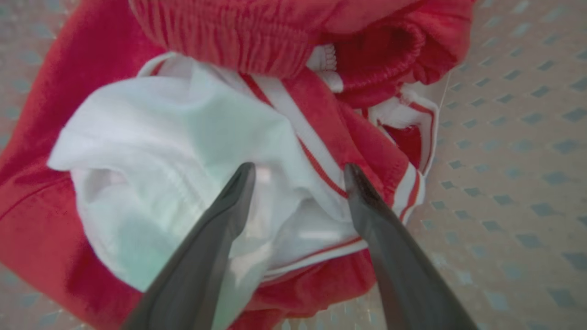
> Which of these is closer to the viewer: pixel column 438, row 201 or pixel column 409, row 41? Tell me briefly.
It's pixel column 409, row 41.
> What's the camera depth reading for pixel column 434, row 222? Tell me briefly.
It's 4.9 in away.
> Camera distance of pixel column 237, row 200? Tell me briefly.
3.2 in or so.
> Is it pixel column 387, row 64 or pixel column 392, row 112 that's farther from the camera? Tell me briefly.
It would be pixel column 392, row 112.
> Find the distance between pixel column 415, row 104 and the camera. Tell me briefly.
Maybe 4.8 in.
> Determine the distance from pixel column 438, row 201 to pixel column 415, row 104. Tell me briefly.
Roughly 2.2 in in a straight line.
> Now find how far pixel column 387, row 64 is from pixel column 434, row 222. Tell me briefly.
About 3.5 in apart.
